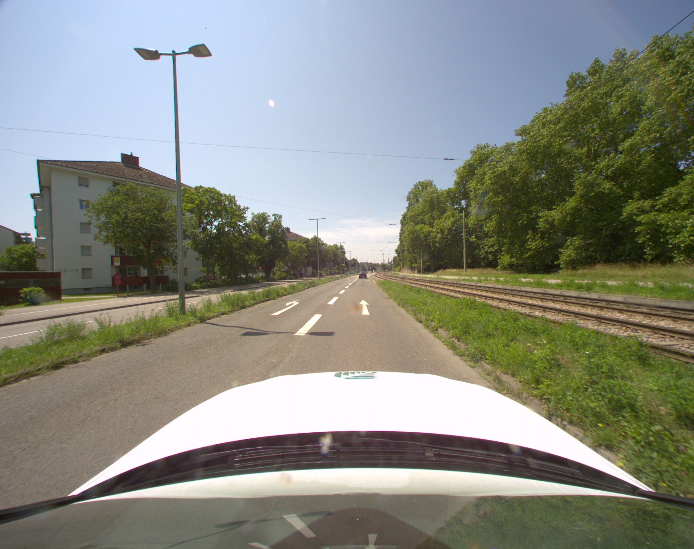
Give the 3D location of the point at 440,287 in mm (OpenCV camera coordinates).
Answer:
(7266, 1156, 21268)

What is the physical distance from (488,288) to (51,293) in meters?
31.8

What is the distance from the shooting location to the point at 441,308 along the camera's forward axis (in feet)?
25.7

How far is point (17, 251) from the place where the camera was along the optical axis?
47324 mm

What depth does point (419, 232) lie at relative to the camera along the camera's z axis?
188 feet

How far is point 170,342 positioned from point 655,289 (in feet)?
53.6

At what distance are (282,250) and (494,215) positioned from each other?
36945mm

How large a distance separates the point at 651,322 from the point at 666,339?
5.11 ft

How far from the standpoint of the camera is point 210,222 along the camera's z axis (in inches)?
1288

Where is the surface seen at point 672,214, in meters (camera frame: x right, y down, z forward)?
(25.04, -4.53, 20.27)

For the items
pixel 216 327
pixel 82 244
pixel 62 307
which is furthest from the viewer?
pixel 82 244

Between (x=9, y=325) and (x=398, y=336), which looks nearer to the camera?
(x=398, y=336)

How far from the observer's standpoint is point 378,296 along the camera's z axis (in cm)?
1638

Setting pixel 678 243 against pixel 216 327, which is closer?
pixel 216 327

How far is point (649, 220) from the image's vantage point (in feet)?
70.8

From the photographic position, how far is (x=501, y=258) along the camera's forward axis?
45755mm

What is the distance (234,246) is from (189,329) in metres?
34.4

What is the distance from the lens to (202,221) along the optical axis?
33.5 m

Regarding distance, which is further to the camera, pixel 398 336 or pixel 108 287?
pixel 108 287

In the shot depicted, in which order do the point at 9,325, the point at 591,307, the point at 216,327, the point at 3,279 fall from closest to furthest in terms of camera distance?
the point at 216,327
the point at 591,307
the point at 9,325
the point at 3,279

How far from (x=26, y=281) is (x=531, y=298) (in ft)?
102

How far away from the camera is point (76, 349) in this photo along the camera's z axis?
15.9 feet

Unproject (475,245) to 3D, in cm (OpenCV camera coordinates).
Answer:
(2344, -519, 4923)
